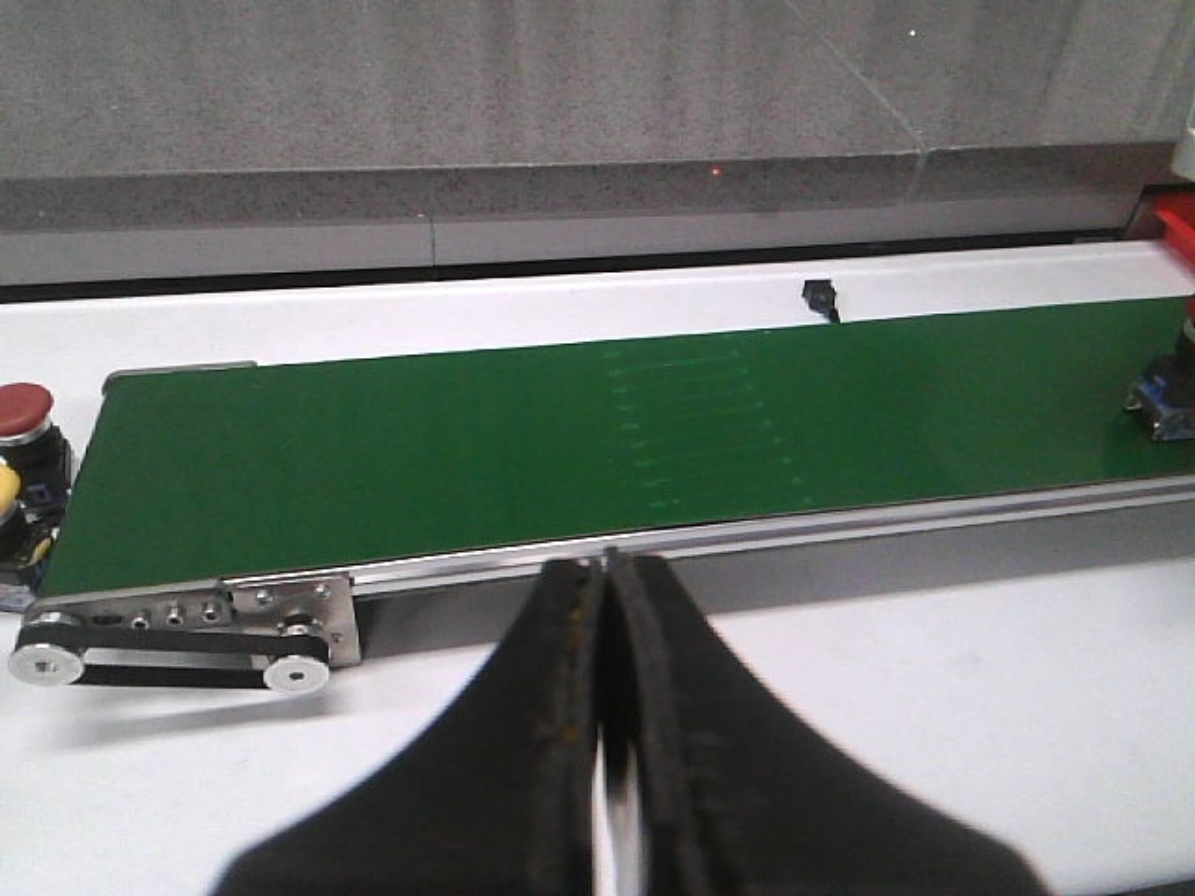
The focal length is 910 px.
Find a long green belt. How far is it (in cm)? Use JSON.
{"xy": [247, 471], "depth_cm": 44.6}
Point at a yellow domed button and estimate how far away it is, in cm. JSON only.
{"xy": [10, 484], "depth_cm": 42.9}
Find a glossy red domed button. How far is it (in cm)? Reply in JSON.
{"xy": [27, 402], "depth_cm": 47.1}
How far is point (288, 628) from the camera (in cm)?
40.8
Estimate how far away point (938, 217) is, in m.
0.74
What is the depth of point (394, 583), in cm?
41.7
